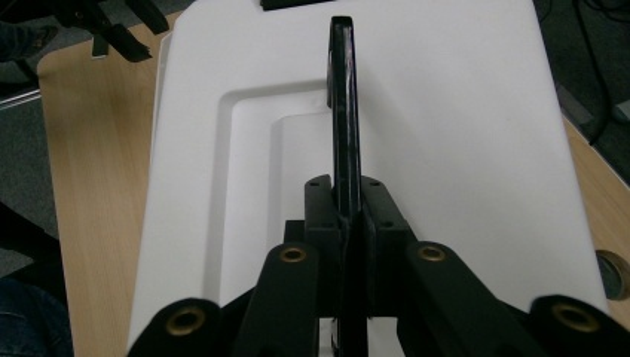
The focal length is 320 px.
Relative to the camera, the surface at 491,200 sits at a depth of 115 millimetres.
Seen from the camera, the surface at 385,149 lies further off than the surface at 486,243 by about 24 millimetres.
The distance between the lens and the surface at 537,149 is 117 millimetres.
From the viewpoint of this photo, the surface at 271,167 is 142 millimetres away.
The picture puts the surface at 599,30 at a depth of 1218 millimetres.
